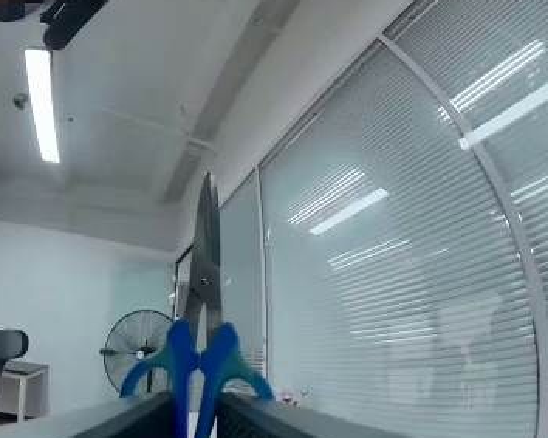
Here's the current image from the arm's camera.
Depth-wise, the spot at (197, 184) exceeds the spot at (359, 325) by 2.05 meters.
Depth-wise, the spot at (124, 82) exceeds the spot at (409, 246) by 1.12 meters.
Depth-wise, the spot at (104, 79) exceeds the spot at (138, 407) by 1.70 meters.
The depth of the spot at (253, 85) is 2.09 meters.
